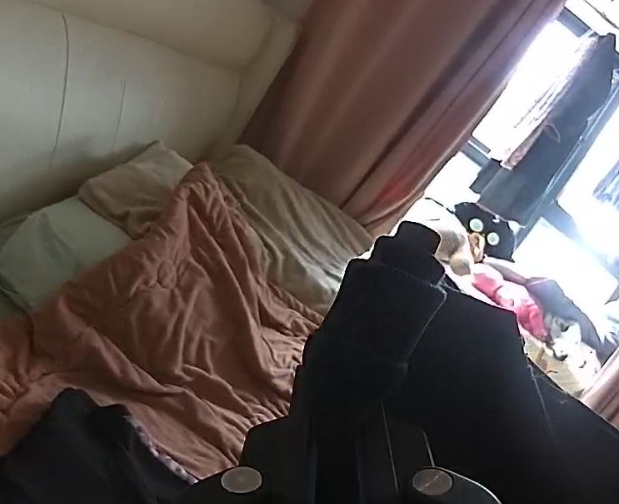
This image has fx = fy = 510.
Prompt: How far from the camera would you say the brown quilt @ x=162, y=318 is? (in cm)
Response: Its depth is about 78.8 cm.

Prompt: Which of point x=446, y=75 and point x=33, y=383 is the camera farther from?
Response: Point x=446, y=75.

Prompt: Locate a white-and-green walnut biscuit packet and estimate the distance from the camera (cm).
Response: I don't see the white-and-green walnut biscuit packet anywhere in the frame.

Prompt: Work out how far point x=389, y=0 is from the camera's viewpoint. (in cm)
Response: Roughly 169.3 cm.

